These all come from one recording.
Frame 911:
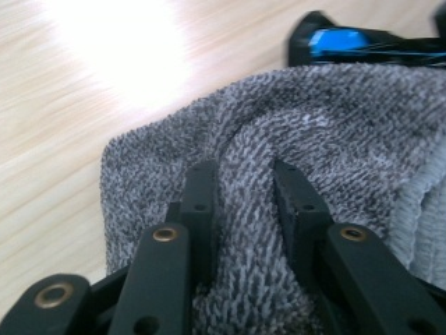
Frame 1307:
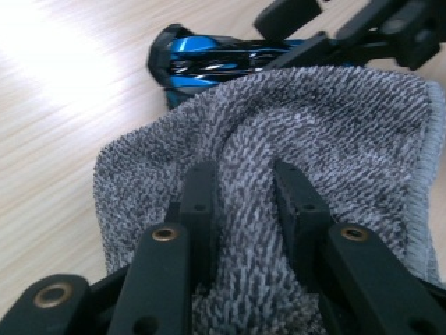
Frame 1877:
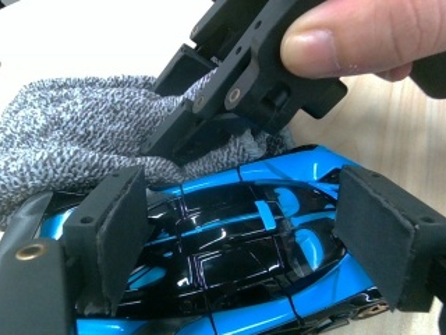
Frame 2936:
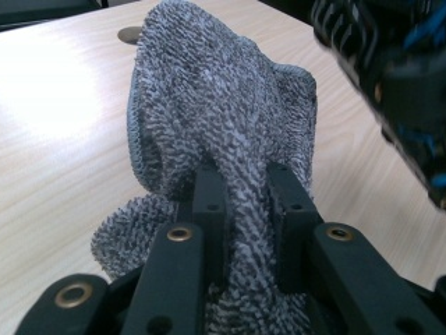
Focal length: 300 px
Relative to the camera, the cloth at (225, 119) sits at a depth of 95 mm.
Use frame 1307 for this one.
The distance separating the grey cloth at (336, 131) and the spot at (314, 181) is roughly 18 mm.
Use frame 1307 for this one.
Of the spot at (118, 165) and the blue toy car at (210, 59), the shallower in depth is the spot at (118, 165).
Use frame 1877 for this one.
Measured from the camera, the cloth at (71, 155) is 101 mm away.
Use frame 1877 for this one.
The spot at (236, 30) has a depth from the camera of 137 mm.
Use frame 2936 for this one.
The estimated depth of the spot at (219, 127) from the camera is 94 mm.
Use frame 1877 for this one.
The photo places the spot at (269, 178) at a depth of 109 mm.
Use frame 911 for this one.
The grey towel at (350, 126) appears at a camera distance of 96 mm.
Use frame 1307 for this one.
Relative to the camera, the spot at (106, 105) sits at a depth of 205 mm.
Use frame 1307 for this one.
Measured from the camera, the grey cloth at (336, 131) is 96 mm away.
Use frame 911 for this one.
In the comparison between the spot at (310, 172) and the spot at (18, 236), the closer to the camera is the spot at (310, 172).
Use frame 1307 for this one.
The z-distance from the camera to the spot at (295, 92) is 96 mm.
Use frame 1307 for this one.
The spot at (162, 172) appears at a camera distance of 99 mm.
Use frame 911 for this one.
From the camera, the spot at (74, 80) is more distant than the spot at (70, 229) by 51 mm.
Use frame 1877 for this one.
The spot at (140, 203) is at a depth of 84 mm.
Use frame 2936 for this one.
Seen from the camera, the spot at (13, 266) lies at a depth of 178 mm.
